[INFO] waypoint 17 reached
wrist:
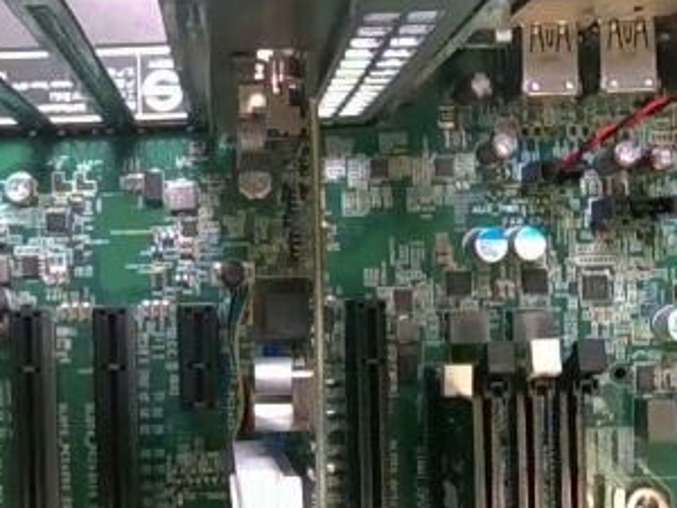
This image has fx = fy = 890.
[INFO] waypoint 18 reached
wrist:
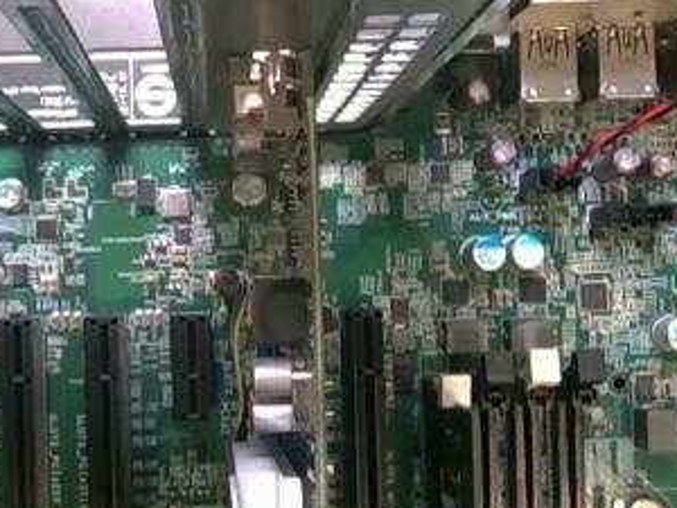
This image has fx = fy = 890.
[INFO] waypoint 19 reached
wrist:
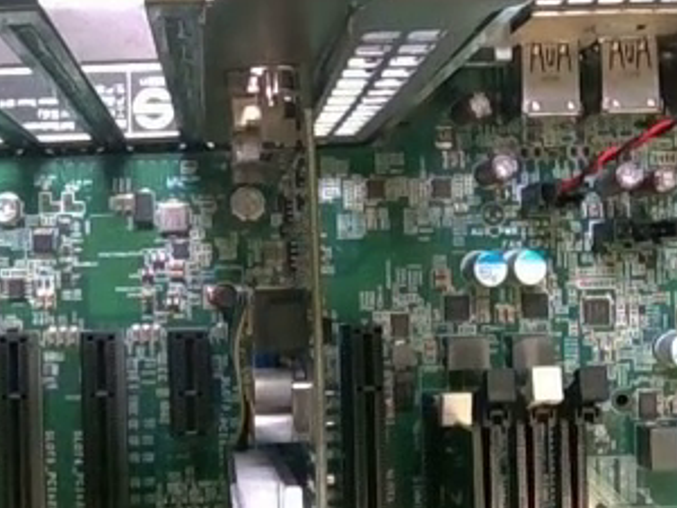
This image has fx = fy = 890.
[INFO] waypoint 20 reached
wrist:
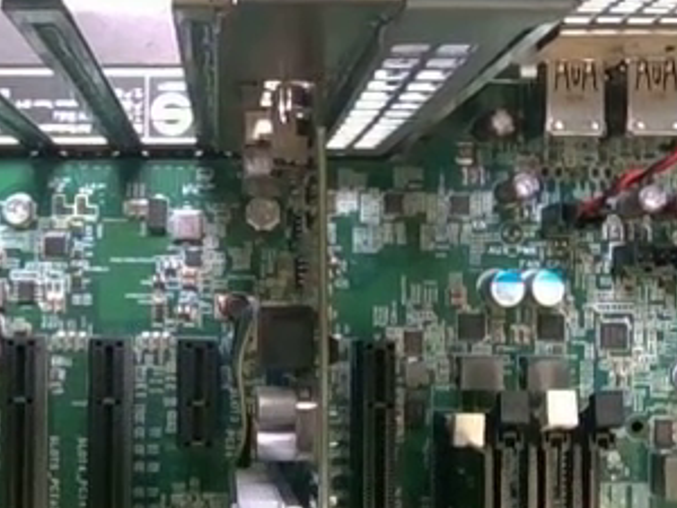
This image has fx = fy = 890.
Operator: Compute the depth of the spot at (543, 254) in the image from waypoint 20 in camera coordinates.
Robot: 22.1 centimetres
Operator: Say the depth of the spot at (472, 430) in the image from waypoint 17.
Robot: 21.4 centimetres
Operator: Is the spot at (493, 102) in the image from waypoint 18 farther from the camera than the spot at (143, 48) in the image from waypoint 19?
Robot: Yep
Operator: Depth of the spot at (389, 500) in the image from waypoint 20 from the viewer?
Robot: 20.9 centimetres
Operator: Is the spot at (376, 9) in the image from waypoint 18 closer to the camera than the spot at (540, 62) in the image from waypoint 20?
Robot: Yep
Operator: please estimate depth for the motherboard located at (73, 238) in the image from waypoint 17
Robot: 21.5 centimetres
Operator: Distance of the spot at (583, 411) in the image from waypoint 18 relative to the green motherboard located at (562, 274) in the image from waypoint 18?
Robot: 3.3 centimetres
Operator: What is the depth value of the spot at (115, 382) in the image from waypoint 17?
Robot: 20.7 centimetres
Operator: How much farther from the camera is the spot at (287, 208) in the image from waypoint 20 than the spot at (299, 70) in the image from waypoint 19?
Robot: 7.0 centimetres
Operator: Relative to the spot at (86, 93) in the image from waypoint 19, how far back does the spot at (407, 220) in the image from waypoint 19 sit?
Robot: 6.3 centimetres
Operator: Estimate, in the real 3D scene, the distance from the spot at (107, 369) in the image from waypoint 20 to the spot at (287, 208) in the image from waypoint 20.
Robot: 5.7 centimetres
